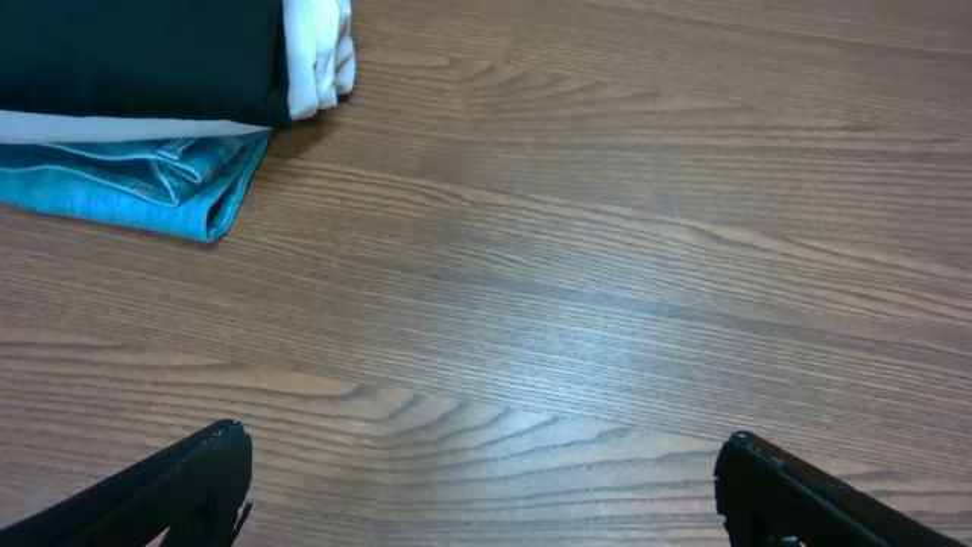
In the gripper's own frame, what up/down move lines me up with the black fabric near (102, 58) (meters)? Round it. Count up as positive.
0.06
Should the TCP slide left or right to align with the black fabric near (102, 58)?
left
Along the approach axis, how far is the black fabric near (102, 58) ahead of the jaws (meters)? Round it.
0.21
